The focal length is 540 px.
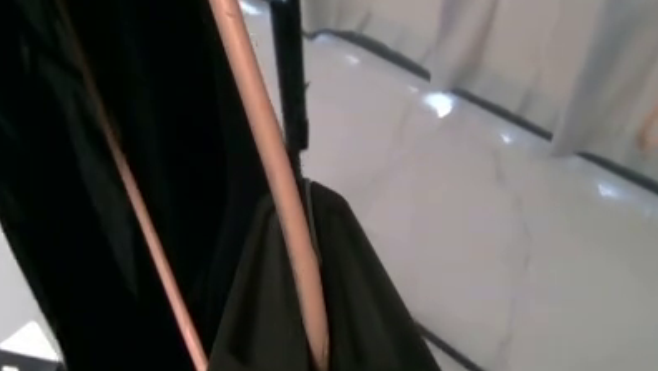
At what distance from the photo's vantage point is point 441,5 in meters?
1.590

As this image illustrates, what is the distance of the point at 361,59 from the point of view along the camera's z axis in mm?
1907

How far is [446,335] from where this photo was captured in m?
1.241

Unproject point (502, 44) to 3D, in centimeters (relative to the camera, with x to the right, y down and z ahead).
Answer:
(47.4, -39.3, 160.1)

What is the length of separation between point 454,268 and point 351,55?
2.928ft

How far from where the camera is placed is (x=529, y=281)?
1.331m

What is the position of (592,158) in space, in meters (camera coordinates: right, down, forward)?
(0.695, -0.069, 1.553)

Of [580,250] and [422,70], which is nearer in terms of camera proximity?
[580,250]

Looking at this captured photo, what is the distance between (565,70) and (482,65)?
240 mm

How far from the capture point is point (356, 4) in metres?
1.901

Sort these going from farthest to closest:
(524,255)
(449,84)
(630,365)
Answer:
(449,84)
(524,255)
(630,365)

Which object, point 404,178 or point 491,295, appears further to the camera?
point 404,178

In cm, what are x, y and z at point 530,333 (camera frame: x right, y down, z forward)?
(43.9, 32.9, 124.4)

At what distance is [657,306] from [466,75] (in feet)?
2.610

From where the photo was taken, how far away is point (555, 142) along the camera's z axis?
1.547m

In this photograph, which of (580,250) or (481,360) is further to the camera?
(580,250)

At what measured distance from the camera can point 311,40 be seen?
1.983 metres

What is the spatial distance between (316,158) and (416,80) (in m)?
0.452

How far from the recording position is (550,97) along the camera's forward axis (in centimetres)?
157.2

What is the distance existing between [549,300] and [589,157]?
466 mm

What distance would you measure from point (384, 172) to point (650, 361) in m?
0.752

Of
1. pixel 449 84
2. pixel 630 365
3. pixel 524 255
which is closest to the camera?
pixel 630 365

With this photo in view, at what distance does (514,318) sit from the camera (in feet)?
4.160
